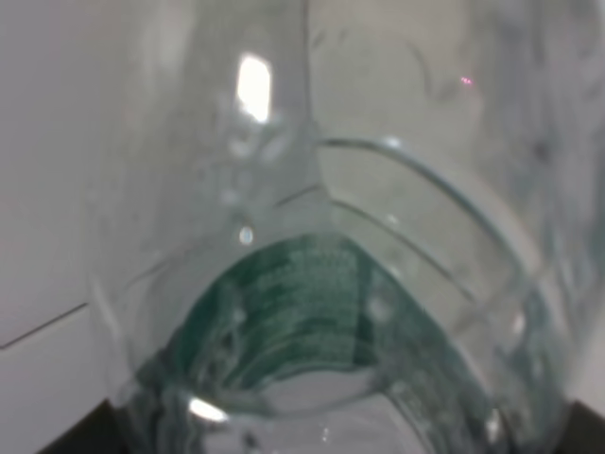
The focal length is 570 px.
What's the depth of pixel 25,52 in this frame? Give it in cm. Around 32.0 cm.
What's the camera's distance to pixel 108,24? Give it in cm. It's about 33.2 cm away.
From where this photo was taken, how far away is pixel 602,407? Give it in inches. I'd estimate 15.0 in.
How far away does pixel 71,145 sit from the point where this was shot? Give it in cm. It's roughly 34.5 cm from the lens.
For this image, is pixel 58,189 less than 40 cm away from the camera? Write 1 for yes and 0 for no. 1
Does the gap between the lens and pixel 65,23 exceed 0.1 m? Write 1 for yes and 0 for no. 1
